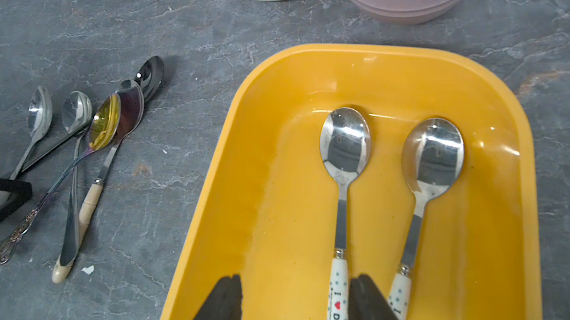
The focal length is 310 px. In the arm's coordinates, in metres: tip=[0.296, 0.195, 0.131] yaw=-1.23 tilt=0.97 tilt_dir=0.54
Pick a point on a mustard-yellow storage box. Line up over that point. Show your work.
Mustard-yellow storage box: pixel (281, 174)
Spot straight below the gripper: (343, 289)
Error right in the image ≈ -0.044 m
Error up in the image ≈ 0.073 m
Image right, in the arm's axes = (cos(yaw), sin(yaw)) = (cos(-1.23), sin(-1.23)) = (0.334, -0.942)
Image up, in the arm's axes = (-sin(yaw), cos(yaw)) = (0.942, 0.334)
Move = error right × image right + error up × image up = -0.044 × (0.334, -0.942) + 0.073 × (0.942, 0.334) = (0.054, 0.066) m
Target = tip + move = (0.296, 0.195) + (0.054, 0.066) = (0.350, 0.261) m
Length of the move = √(0.054² + 0.066²) = 0.085 m
Already lined up (within 0.02 m)? 0.085 ≥ 0.02, so no
